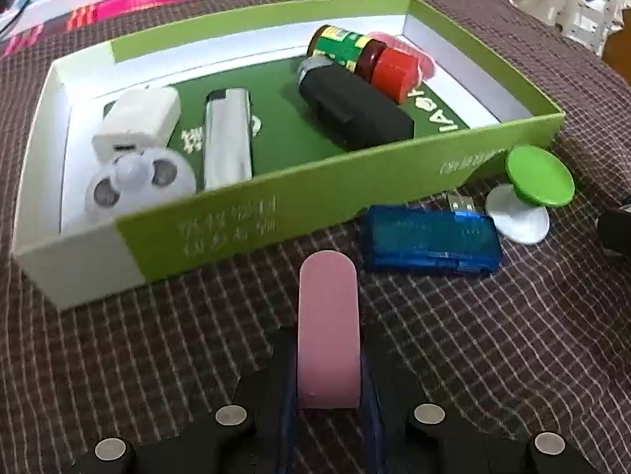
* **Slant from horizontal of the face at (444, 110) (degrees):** 1
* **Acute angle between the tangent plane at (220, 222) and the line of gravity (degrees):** 1
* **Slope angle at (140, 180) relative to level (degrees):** 15
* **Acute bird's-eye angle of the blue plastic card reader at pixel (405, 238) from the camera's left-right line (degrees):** 1
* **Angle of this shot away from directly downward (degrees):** 36
